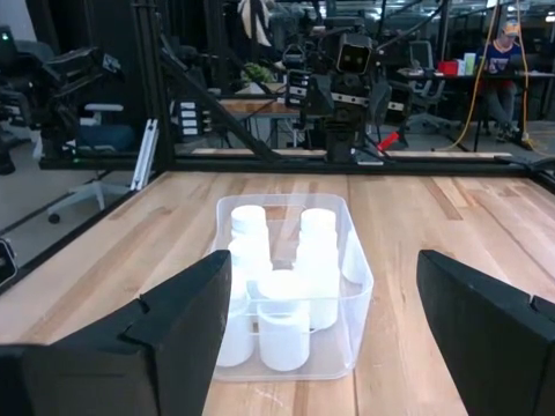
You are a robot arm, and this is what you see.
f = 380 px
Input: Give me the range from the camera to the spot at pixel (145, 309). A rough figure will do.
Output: Approximately 0.07 m
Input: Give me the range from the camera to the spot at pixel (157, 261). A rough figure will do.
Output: Approximately 0.45 m
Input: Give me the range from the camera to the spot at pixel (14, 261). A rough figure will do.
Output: Approximately 0.41 m
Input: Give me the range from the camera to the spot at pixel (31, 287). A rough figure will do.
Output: Approximately 0.41 m
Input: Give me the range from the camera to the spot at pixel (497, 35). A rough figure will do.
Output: Approximately 3.00 m
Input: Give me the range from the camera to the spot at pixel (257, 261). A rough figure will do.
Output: Approximately 0.29 m
